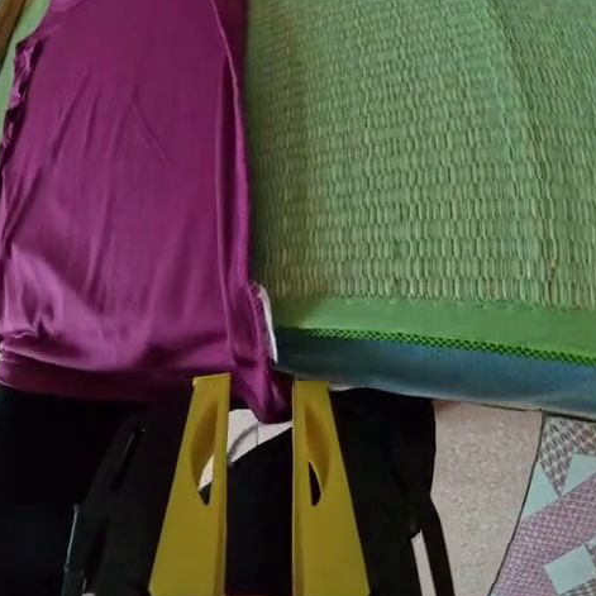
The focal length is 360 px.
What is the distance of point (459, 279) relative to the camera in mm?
163

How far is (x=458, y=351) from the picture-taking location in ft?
0.542

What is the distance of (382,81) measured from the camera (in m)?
0.192

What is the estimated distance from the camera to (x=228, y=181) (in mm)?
220

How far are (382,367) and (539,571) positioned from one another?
36.02 inches

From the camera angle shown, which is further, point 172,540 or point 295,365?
point 295,365

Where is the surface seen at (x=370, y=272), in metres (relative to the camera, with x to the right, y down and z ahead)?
(0.037, -0.014, 0.185)

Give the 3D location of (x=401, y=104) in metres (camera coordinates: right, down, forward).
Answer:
(0.058, -0.109, 0.185)

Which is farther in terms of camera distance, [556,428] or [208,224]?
[556,428]

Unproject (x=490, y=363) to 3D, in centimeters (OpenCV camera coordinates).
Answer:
(9.6, 2.8, 16.2)

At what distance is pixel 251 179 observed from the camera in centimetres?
22.9

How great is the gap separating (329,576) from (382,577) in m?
0.011

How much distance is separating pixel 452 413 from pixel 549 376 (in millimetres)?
727

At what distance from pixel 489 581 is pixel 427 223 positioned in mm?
995

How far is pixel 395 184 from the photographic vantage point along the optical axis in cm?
18.4

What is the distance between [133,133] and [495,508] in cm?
99.1

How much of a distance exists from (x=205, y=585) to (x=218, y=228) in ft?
0.624

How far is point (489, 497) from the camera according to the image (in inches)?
28.18

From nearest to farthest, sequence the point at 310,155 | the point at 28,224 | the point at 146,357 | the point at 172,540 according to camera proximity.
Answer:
1. the point at 172,540
2. the point at 310,155
3. the point at 146,357
4. the point at 28,224

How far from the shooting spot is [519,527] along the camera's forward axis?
65.5 centimetres

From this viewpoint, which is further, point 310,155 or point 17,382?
point 17,382

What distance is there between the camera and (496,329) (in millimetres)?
152

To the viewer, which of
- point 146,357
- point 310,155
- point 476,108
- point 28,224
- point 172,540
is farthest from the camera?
point 28,224
